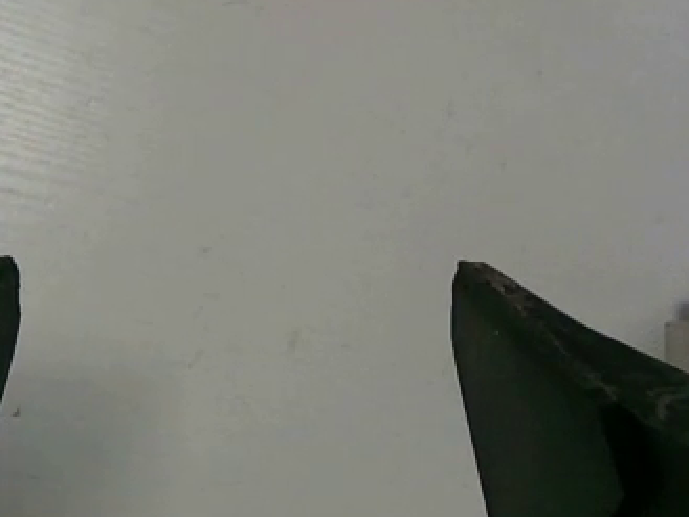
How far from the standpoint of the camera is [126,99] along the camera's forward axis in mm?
239

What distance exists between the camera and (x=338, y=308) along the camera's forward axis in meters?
0.301

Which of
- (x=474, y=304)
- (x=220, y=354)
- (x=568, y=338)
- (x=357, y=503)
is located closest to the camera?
(x=568, y=338)

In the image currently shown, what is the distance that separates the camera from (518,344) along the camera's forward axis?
0.371 feet

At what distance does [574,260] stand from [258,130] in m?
0.199

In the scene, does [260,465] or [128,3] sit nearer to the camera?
[128,3]

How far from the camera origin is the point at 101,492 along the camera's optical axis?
0.780 feet

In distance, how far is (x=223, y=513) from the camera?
26.8 centimetres

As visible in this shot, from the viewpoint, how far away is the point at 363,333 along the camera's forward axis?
0.311m

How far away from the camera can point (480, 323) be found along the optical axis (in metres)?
0.133

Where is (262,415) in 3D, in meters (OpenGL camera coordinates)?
(-0.028, -0.052, -0.278)

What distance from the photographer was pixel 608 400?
88 mm

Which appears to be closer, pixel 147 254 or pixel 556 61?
pixel 147 254

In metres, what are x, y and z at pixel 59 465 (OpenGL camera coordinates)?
(-0.080, -0.058, -0.228)

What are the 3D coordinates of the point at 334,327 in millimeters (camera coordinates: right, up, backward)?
(-4, -24, -300)

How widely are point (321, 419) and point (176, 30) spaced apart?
0.143 m

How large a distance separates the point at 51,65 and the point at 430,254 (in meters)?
0.171

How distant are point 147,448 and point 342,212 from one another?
0.356ft

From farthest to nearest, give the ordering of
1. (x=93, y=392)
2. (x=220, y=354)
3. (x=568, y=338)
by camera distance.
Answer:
(x=220, y=354)
(x=93, y=392)
(x=568, y=338)

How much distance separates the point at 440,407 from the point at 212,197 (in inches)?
5.43

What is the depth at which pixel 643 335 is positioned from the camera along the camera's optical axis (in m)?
0.457

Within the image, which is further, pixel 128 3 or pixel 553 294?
pixel 553 294
